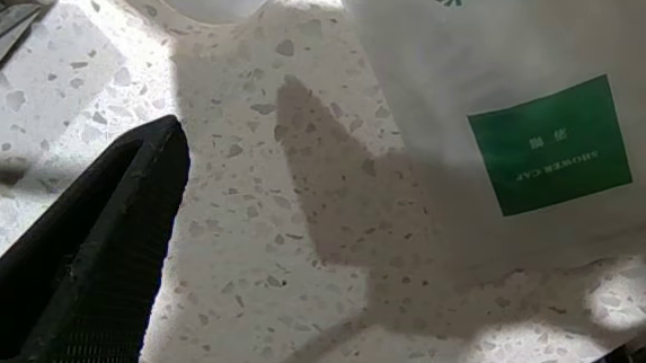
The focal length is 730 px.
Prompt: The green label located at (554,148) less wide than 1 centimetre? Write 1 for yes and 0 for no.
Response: 0

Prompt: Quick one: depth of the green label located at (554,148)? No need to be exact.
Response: 16 centimetres

